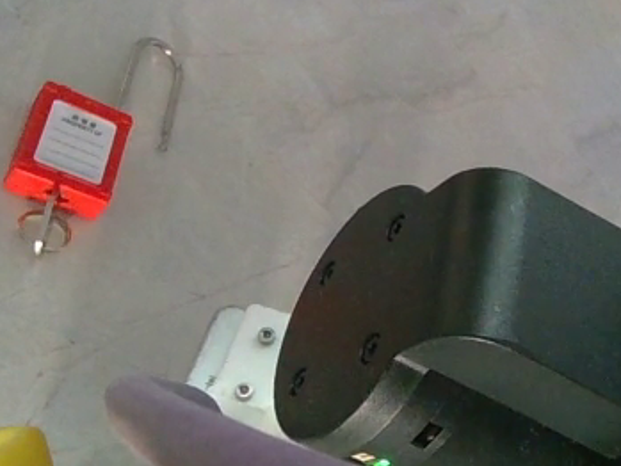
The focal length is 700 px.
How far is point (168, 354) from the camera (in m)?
0.29
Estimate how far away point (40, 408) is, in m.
0.26
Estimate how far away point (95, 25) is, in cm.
33.4
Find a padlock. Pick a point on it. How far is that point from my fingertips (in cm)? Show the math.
Where the fingertips would meet: at (362, 465), depth: about 9.3 cm
Padlock: at (72, 141), depth: about 28.2 cm
Forward = object depth - fingertip depth = 28.2 - 9.3 = 18.9 cm
Right of the fingertips: about -11.6 cm
Down from the fingertips: about -6.0 cm
Distance = sqrt(forward^2 + right^2 + down^2) = sqrt(18.9^2 + (-11.6)^2 + (-6.0)^2) = 23.0 cm
